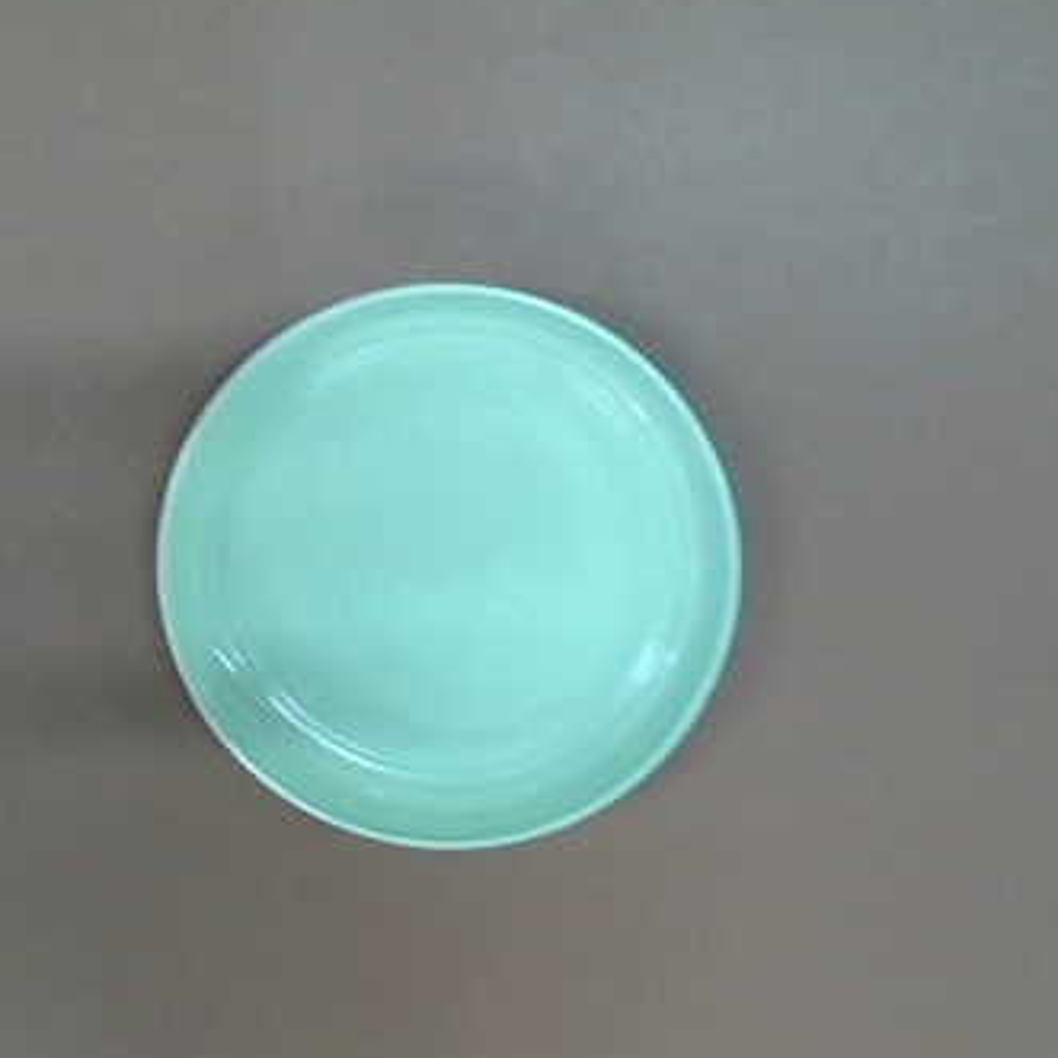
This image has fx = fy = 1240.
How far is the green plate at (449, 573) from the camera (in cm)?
42.0
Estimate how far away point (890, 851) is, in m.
0.473
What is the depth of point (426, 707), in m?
0.455
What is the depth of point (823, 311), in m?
0.412
